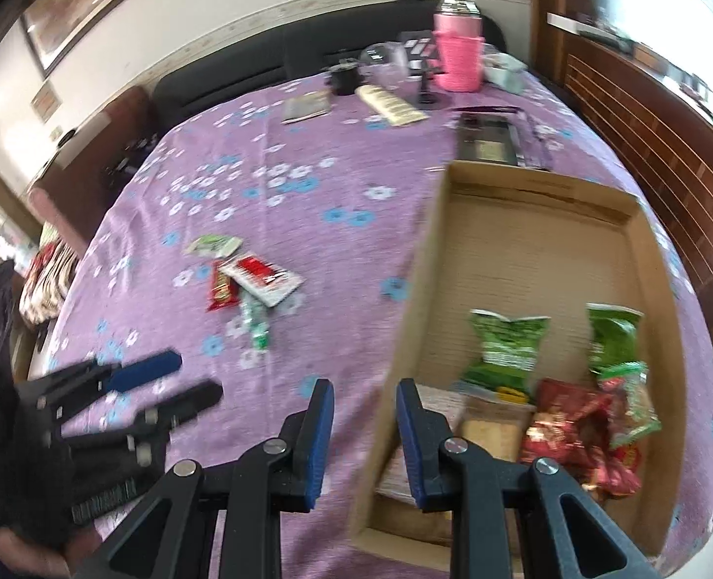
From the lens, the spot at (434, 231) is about 0.226 metres away.
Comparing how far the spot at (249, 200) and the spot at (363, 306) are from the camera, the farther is the spot at (249, 200).
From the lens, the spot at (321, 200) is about 0.313 metres away.
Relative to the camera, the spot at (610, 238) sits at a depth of 0.210 metres.
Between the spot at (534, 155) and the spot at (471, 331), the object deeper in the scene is the spot at (534, 155).
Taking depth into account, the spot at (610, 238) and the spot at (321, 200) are 0.300 metres apart.
